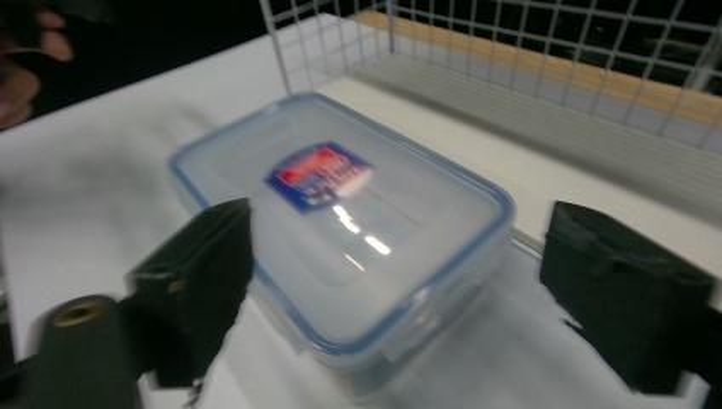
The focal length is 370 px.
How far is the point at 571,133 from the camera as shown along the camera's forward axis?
0.987ft

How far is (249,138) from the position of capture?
25.0 centimetres

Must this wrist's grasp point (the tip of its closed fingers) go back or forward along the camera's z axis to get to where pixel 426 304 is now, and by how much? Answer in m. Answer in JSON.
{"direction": "forward", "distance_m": 0.039}

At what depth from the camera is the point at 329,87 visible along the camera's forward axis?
1.326 feet

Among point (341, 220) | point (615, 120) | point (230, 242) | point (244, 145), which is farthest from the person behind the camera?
point (615, 120)

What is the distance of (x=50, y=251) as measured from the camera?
28.1 cm

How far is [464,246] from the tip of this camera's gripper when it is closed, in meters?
0.067

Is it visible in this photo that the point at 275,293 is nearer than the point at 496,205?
Yes

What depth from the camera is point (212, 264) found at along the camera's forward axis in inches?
2.90

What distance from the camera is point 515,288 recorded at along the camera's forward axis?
0.222 metres

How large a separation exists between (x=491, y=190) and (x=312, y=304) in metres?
0.106

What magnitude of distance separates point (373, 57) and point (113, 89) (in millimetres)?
348

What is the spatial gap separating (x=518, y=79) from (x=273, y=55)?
0.327 m

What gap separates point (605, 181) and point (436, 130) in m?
0.134

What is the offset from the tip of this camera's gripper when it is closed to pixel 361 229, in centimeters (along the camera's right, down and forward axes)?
(-0.8, 0.5, 6.5)

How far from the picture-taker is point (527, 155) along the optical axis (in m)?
0.288

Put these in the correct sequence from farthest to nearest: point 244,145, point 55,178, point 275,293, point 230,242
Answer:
1. point 55,178
2. point 244,145
3. point 275,293
4. point 230,242

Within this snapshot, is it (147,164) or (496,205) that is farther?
(147,164)

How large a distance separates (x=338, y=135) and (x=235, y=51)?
1.271 feet

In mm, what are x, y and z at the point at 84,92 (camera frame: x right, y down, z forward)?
(-357, -144, 475)

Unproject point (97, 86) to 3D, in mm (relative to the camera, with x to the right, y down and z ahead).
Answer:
(-343, -154, 480)

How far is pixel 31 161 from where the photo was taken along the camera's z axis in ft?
1.234

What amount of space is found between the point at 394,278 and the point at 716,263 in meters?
0.189

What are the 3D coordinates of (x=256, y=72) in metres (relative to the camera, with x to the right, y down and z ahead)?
(-0.135, -0.171, 0.479)

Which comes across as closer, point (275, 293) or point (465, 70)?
point (275, 293)

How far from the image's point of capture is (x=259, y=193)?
0.677 ft

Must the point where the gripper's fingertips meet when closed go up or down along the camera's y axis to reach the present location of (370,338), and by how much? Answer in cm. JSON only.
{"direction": "down", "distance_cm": 4.3}
